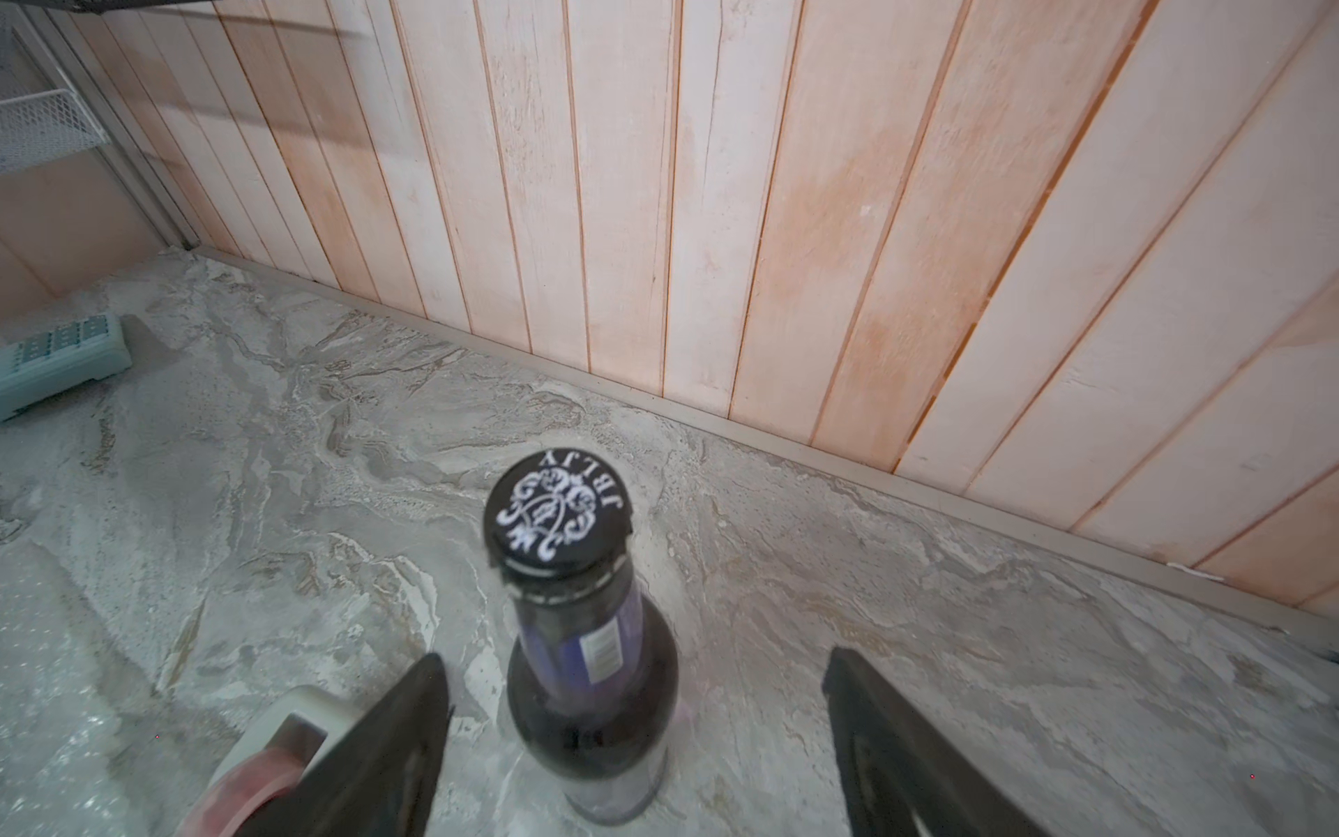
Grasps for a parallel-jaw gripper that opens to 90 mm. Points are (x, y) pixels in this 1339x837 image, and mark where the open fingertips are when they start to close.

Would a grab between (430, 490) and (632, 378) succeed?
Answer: No

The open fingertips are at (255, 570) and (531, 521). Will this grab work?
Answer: No

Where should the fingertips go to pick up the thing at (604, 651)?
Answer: [[471, 531], [699, 653]]

